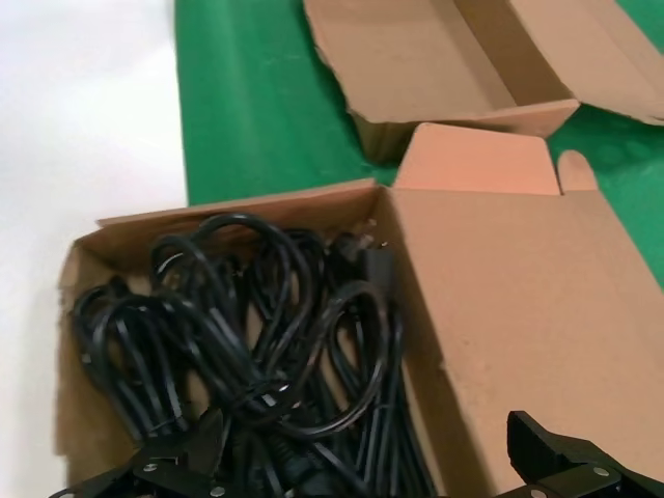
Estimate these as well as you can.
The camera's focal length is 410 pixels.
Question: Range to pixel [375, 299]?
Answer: Approx. 24.1 centimetres.

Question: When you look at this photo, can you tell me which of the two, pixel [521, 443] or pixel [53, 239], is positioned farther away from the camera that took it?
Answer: Pixel [53, 239].

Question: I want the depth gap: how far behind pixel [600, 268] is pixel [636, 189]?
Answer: Approx. 6.1 centimetres.

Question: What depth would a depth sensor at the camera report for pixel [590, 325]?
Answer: Approx. 28.6 centimetres.

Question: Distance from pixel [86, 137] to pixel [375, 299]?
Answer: Approx. 26.8 centimetres.

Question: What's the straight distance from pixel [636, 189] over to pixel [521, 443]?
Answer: Approx. 35.8 centimetres.

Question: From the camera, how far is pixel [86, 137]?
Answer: Approx. 32.5 centimetres.

